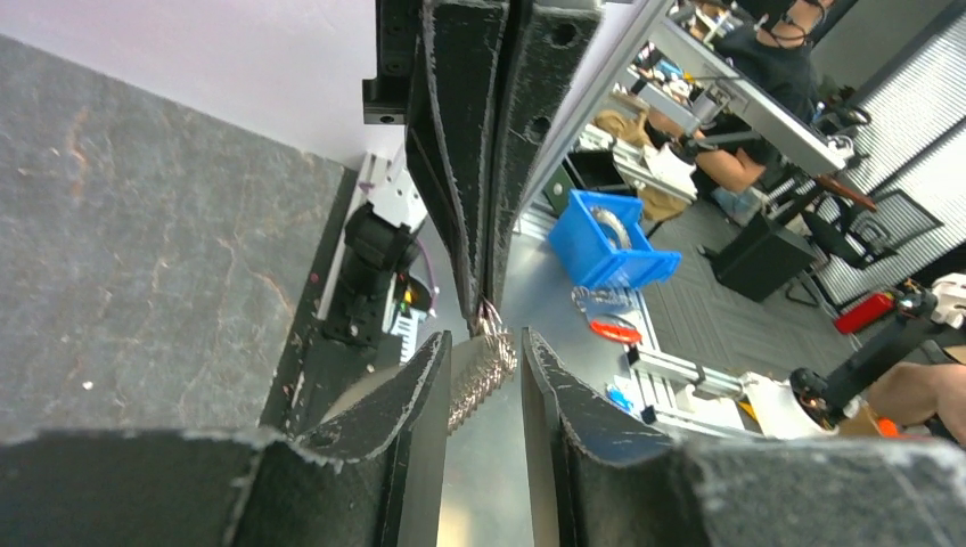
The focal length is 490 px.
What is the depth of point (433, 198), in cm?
21.2
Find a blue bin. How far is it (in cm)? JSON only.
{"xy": [602, 267], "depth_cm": 86.5}
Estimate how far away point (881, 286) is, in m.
3.54
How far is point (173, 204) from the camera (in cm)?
61.5
